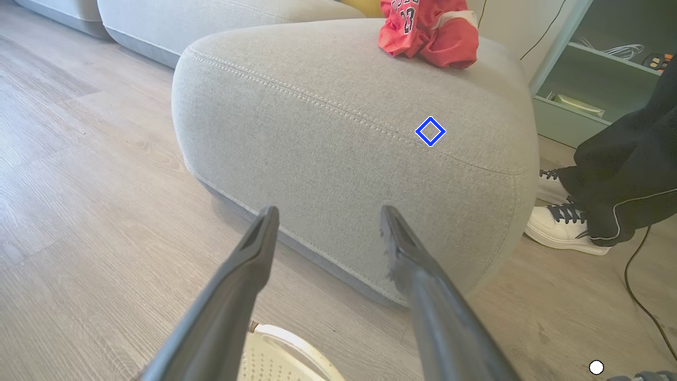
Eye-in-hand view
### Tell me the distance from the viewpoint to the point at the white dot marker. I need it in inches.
Depth: 17.8 in.

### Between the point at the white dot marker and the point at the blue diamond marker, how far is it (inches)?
About 23.2 in apart.

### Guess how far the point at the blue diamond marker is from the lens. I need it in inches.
The point at the blue diamond marker sits about 10.8 in away.

